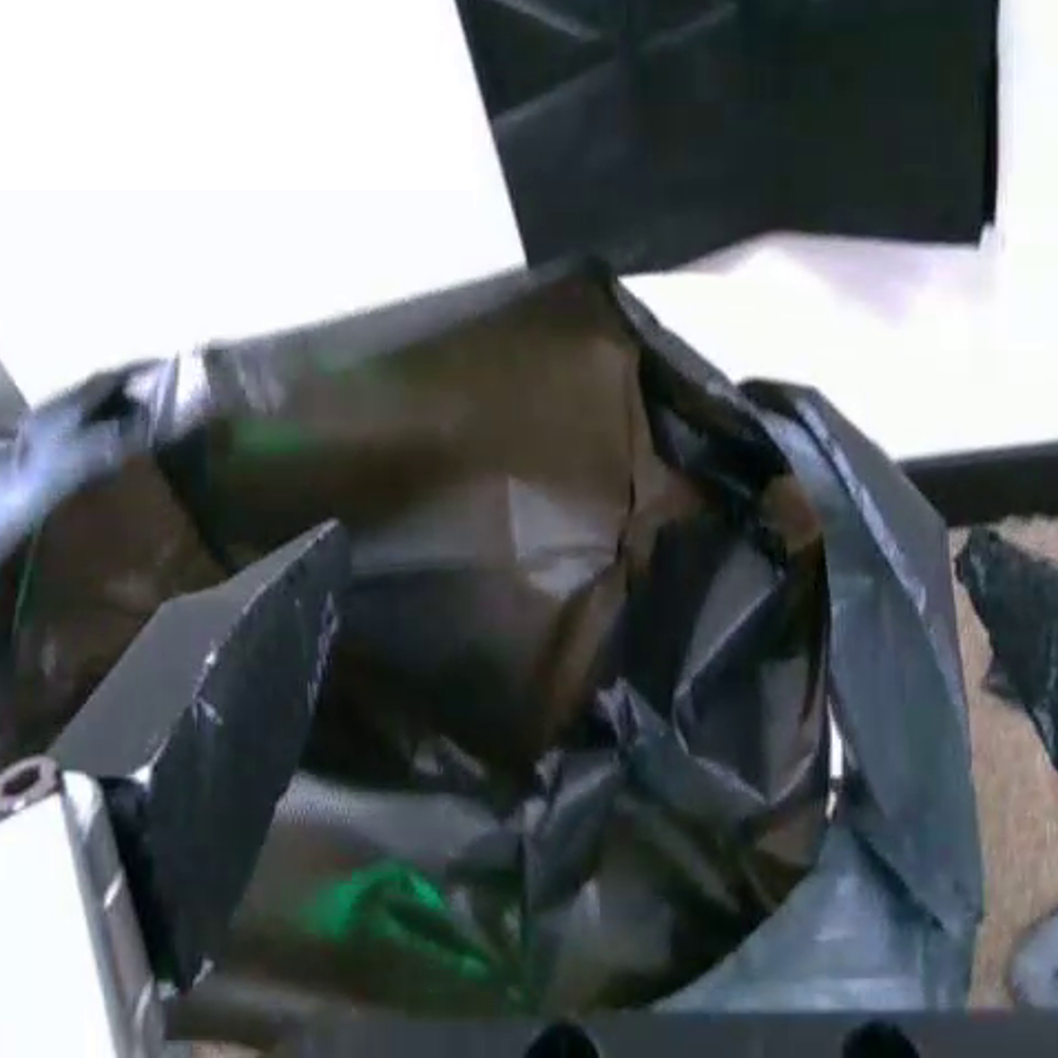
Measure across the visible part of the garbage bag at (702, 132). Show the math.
Real size ≈ 29.2 cm
Edges: (494, 132), (994, 132)
Apparent size = 994 − 494 = 500 px
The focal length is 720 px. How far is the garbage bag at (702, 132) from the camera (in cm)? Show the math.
Distance from the camera = focal length × real size ÷ apparent size = 720 × 29.2 ÷ 500 = 42.0 cm
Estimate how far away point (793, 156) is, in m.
0.444
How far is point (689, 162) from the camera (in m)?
0.465
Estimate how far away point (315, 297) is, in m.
0.617
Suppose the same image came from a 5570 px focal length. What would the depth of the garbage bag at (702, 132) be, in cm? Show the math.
Distance from the camera = focal length × real size ÷ apparent size = 5570 × 29.2 ÷ 500 = 325.3 cm
